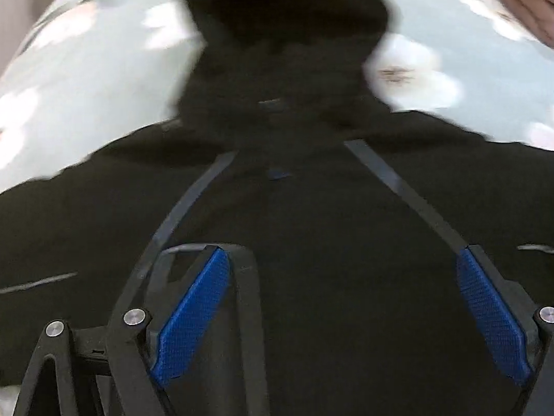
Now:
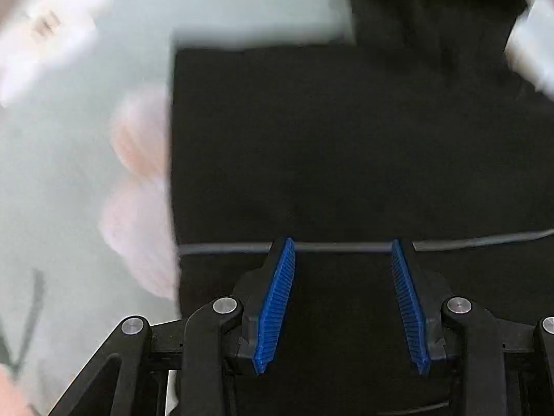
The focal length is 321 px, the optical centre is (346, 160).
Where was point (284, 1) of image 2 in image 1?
[150, 87]
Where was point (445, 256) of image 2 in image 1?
hidden
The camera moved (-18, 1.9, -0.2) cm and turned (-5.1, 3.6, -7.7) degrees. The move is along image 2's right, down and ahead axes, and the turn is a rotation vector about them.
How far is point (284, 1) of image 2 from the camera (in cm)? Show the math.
Same point in image 1: (150, 87)
Lens distortion: too large to triangulate
Depth ~ 31.4 cm
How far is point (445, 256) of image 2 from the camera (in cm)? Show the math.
Same point in image 1: hidden, so can't triangulate
Depth ~ 17.1 cm
